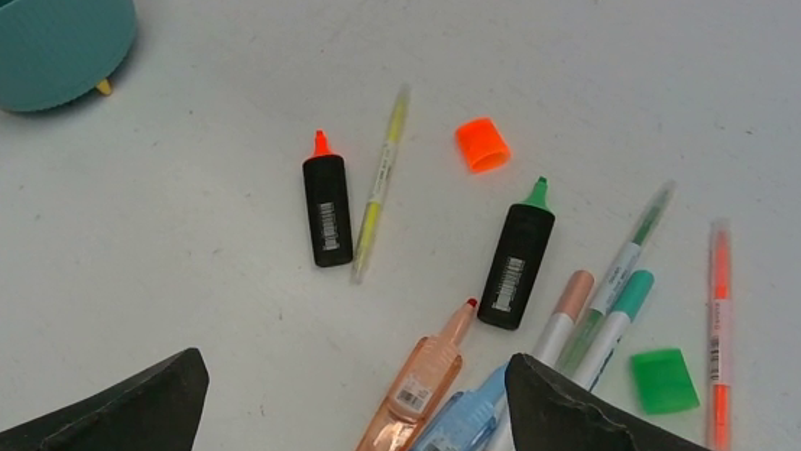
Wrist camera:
Side offset from my fingertips to the yellow-capped pen at pixel <398, 119>? I need it in centimetres. Tell me briefly.
Estimate: 1.8 centimetres right.
For alignment with the white marker at pixel <571, 302>, would you move the gripper left or right? Tell me briefly.
Right, I think.
Must the jaws be moved left so they line up with the green square at pixel <664, 386>? Answer yes or no.
No.
how far till the fingertips are even with the white marker at pixel <571, 302>
I need it in centimetres. Tell me briefly.
Around 11.7 centimetres to go.
